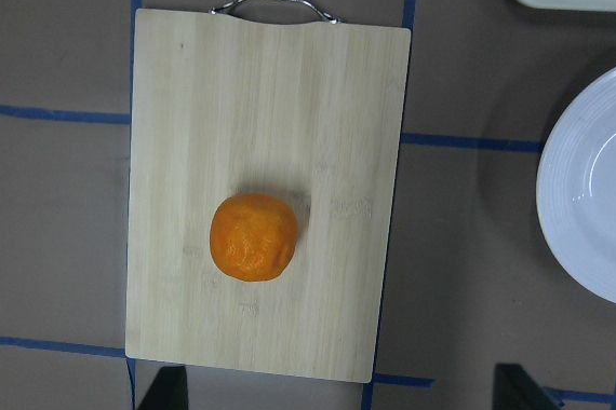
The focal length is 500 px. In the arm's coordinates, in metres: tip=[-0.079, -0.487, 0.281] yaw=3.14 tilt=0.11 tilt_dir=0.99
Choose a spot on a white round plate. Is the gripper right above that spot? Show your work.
White round plate: pixel (588, 179)
Going straight down, the gripper lands at: (331, 200)
Offset right in the picture ~ 0.208 m
Offset up in the picture ~ 0.020 m
Picture right, in the arm's axes = (cos(yaw), sin(yaw)) = (cos(3.14), sin(3.14)) = (-1.000, 0.002)
Picture up, in the arm's axes = (-sin(yaw), cos(yaw)) = (-0.002, -1.000)
Move = offset right * picture right + offset up * picture up = 0.208 * (-1.000, 0.002) + 0.020 * (-0.002, -1.000) = (-0.208, -0.020) m
Goal = tip + move = (-0.079, -0.487) + (-0.208, -0.020) = (-0.287, -0.507) m
Length of the move = sqrt((-0.208)**2 + (-0.020)**2) = 0.209 m
Lined up (within 0.02 m)? 0.209 >= 0.02, so no
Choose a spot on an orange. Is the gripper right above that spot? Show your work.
Orange: pixel (254, 229)
Going straight down, the gripper lands at: (331, 200)
Offset right in the picture ~ -0.058 m
Offset up in the picture ~ -0.008 m
Picture right, in the arm's axes = (cos(yaw), sin(yaw)) = (cos(3.14), sin(3.14)) = (-1.000, 0.002)
Picture up, in the arm's axes = (-sin(yaw), cos(yaw)) = (-0.002, -1.000)
Move = offset right * picture right + offset up * picture up = -0.058 * (-1.000, 0.002) + (-0.008) * (-0.002, -1.000) = (0.058, 0.008) m
Goal = tip + move = (-0.079, -0.487) + (0.058, 0.008) = (-0.021, -0.479) m
Length of the move = sqrt(0.058**2 + 0.008**2) = 0.059 m
Lined up (within 0.02 m)? 0.059 >= 0.02, so no
